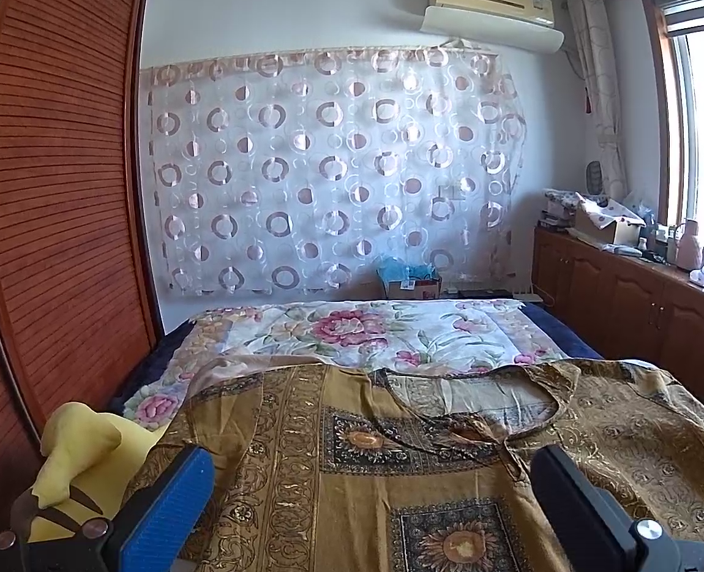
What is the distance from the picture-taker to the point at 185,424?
13.25 inches

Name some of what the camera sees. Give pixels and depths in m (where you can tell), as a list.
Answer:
- floral sheet [374, 331]: 1.256 m
- wardrobe [43, 208]
- yellow plush toy [80, 459]: 0.391 m
- sheer curtain [331, 171]: 2.010 m
- air conditioner [490, 6]

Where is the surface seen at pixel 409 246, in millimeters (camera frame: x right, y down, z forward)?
(323, -229, 2146)

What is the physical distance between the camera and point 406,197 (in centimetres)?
207.1

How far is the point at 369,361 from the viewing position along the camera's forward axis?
3.426ft

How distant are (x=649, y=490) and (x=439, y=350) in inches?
34.43

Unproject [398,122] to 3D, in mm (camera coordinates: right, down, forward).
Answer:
(241, -911, 1946)

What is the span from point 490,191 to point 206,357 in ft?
5.74

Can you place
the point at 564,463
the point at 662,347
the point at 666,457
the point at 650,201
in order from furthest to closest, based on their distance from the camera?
1. the point at 650,201
2. the point at 662,347
3. the point at 666,457
4. the point at 564,463

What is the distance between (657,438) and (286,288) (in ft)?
6.63

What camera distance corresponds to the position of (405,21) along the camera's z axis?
178.0cm

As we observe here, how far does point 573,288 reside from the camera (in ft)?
5.89

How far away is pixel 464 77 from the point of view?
187.2 cm

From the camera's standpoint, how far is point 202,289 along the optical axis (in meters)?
2.15

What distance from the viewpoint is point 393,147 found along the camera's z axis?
198.6 centimetres

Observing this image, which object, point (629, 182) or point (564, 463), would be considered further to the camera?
point (629, 182)

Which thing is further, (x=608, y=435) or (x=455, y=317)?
(x=455, y=317)

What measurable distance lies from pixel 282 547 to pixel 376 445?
0.458 ft
